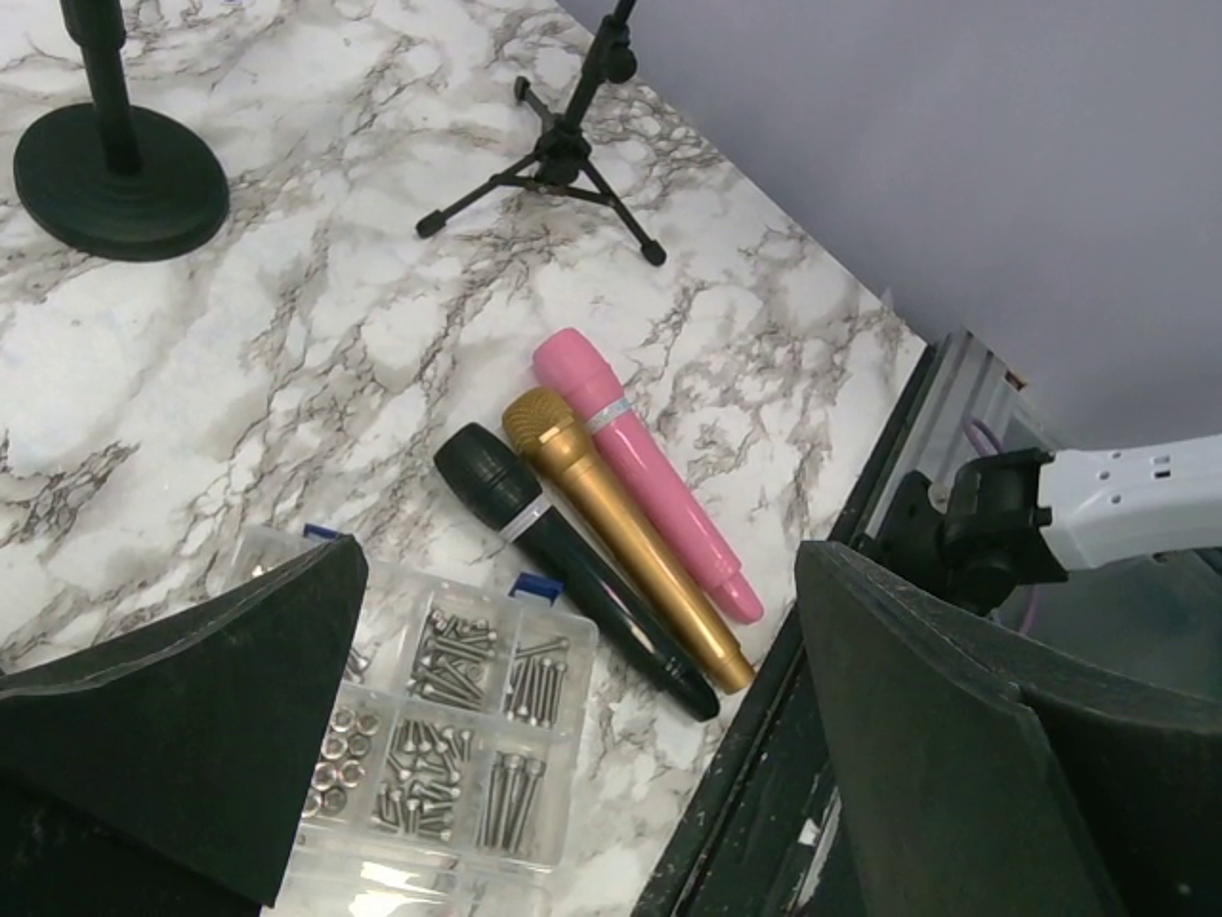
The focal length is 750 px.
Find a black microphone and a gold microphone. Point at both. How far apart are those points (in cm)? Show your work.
Black microphone: pixel (482, 469), depth ~ 44.0 cm
Gold microphone: pixel (545, 430), depth ~ 46.6 cm
Offset across the image ~ 4.2 cm
Depth offset = 46.6 - 44.0 = 2.6 cm
Straight-line distance = sqrt(offset across the image**2 + depth offset**2) = sqrt(4.2**2 + 2.6**2) = 4.9 cm
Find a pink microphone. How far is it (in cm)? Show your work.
Pixel: (569, 367)
Edge pixels: (548, 339), (762, 612)
Size in the image = sqrt((762 - 548)**2 + (612 - 339)**2) = 347 px
True size ~ 23.4 cm
Depth = focal length * true size / size in the image = 750 * 23.4 / 347 = 50.6 cm
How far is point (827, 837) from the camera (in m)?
0.482
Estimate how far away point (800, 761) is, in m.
0.499
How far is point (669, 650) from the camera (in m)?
0.460
